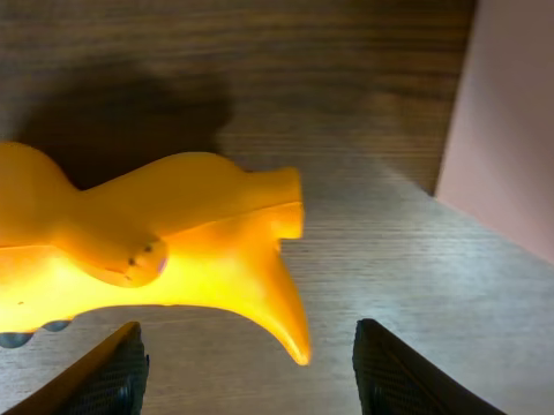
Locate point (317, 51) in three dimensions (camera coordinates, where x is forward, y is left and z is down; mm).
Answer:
(164, -18, -68)

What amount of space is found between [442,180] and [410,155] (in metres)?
0.021

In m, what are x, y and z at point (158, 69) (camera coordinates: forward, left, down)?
(0.155, 0.050, -0.058)

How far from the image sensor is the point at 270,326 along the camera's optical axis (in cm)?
12.5

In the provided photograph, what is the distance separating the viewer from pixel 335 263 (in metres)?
0.202

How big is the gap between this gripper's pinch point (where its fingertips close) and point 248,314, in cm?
2.9

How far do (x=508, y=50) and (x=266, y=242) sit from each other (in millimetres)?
125

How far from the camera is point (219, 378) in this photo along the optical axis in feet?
0.705

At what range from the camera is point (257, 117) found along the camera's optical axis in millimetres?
169

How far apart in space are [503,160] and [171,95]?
0.459 ft

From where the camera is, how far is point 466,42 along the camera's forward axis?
0.570 ft

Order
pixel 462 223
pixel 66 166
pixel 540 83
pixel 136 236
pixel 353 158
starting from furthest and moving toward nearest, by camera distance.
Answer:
1. pixel 462 223
2. pixel 353 158
3. pixel 66 166
4. pixel 540 83
5. pixel 136 236

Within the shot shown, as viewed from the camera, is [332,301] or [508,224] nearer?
[508,224]

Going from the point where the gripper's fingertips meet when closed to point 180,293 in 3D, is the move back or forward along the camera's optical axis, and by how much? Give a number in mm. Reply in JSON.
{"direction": "forward", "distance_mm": 21}

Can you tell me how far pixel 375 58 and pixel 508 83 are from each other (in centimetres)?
5.3

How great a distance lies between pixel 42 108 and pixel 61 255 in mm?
83

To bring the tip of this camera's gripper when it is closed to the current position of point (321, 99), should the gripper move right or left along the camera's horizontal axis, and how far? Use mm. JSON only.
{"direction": "right", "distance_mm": 27}

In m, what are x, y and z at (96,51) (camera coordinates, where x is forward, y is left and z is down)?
(0.149, 0.074, -0.064)

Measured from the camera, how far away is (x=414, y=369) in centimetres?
6.9

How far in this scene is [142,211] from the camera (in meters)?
0.111

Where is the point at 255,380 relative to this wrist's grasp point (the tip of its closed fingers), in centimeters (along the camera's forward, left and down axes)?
(12.4, 0.6, 6.8)

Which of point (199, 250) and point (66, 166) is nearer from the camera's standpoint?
point (199, 250)

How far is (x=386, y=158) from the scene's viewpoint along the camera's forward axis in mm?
186

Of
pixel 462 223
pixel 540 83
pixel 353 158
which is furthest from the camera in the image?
pixel 462 223

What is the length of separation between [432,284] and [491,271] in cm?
3.5

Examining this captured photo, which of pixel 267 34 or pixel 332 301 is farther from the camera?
pixel 332 301

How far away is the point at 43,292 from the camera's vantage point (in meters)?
0.110
